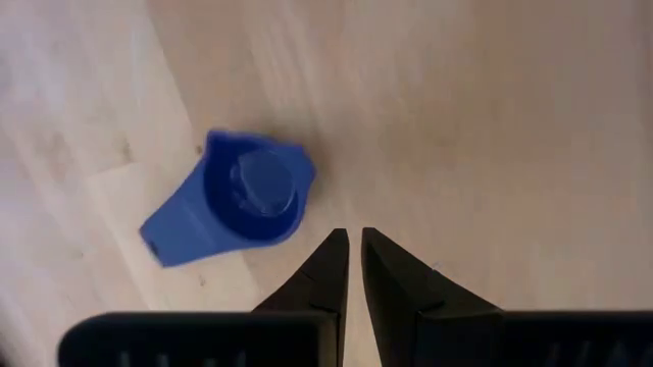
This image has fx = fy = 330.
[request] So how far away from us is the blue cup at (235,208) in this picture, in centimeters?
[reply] About 16.0 cm from the camera.
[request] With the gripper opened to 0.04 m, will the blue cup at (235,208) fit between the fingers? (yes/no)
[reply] no
